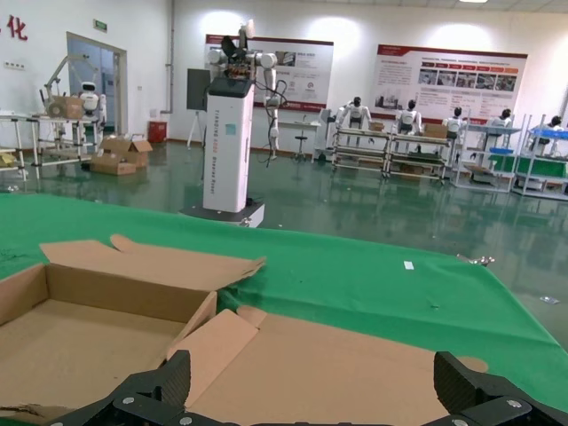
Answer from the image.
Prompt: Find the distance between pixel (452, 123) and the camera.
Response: Around 5.596 metres.

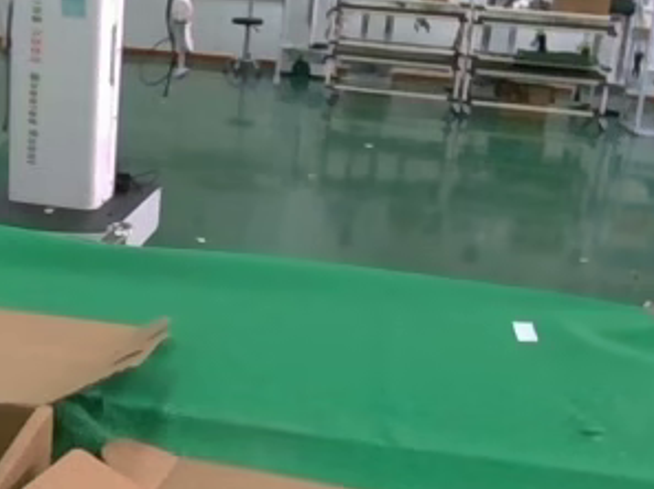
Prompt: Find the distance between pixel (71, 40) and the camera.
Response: Around 2.419 metres.

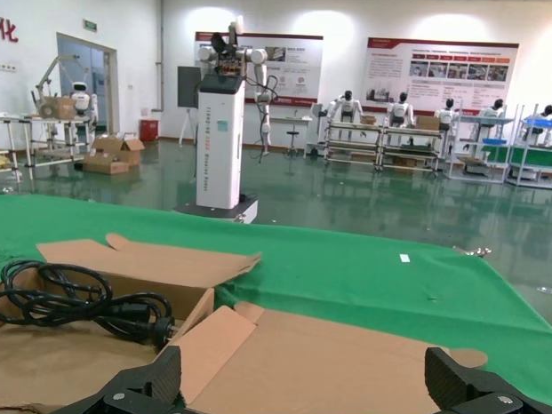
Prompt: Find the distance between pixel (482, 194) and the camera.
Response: Around 4.789 metres.

